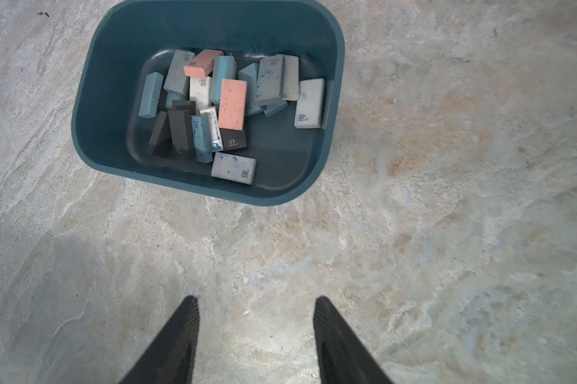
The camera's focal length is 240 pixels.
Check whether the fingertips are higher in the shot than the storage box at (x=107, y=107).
No.
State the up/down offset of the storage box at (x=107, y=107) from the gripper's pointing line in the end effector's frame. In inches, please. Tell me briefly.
I'd say 1.2 inches up.
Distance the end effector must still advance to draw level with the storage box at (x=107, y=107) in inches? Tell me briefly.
That'd be 7.9 inches.
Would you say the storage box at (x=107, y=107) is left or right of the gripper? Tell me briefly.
Left, no doubt.
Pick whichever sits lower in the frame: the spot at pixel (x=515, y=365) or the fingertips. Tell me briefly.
The spot at pixel (x=515, y=365) is lower in the frame.
